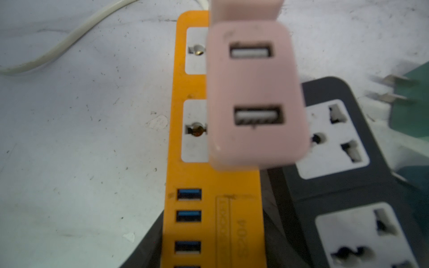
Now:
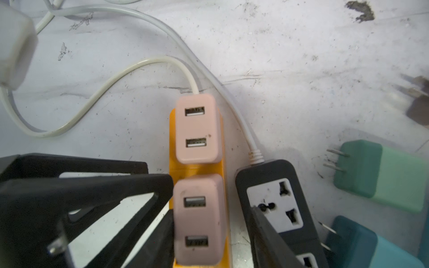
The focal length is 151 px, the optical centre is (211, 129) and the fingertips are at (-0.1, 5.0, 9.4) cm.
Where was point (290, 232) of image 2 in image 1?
[349, 172]
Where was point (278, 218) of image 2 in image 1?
[329, 154]
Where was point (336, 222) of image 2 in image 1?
[403, 174]
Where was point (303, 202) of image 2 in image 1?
[366, 131]
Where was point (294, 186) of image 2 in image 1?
[351, 111]
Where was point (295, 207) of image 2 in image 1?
[355, 138]
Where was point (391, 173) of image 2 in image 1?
out of view
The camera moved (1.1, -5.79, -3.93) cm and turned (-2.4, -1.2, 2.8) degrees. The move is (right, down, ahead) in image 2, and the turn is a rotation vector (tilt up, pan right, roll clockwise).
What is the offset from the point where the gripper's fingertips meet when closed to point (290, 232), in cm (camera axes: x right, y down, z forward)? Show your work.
Match in image 1: (349, 172)
Lens distortion: small
With the camera's turn undone = (349, 172) rotated by (2.4, 1.2, -2.8) degrees = (355, 159)
Disparity in y = 159 - 232 = -73 px
Pixels from centre = 159 - 129 = 30 px
Depth = (focal length * move down - pixels from centre * move ahead) / disparity = (151 * (-5.79) - 30 * (-3.93)) / (-73) = (-874.29 - (-117.9)) / (-73) = -756.39 / (-73) = 10.4 cm
Right of the camera: about 5.4 cm
Down from the camera: about 6.6 cm
From the fingertips = (right, down, depth) - fingertips = (5.4, 6.6, 10.4) - (-0.1, 5.0, 9.4) = (5.5, 1.6, 1.0) cm
Between the fingers? no
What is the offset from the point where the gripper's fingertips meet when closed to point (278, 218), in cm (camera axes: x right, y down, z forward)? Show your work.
Match in image 1: (329, 154)
Lens distortion: small
With the camera's turn undone = (329, 154) rotated by (2.4, 1.2, -2.8) degrees = (334, 142)
Disparity in y = 142 - 218 = -76 px
Pixels from centre = 142 - 129 = 13 px
Depth = (focal length * move down - pixels from centre * move ahead) / disparity = (151 * (-5.79) - 13 * (-3.93)) / (-76) = (-874.29 - (-51.09)) / (-76) = -823.2 / (-76) = 10.8 cm
Right of the camera: about 4.8 cm
Down from the camera: about 5.9 cm
From the fingertips = (right, down, depth) - fingertips = (4.8, 5.9, 10.8) - (-0.1, 5.0, 9.4) = (4.9, 0.9, 1.4) cm
Between the fingers? maybe
